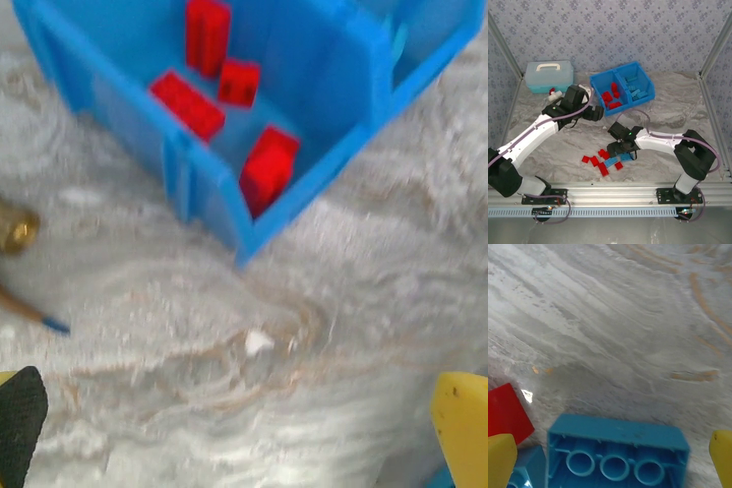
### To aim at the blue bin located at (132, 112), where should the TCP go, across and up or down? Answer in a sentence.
To center the blue bin located at (132, 112) on the tool axis, the gripper moves 2.4 in to the left and 1.6 in up.

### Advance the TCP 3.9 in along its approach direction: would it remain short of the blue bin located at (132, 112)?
Yes.

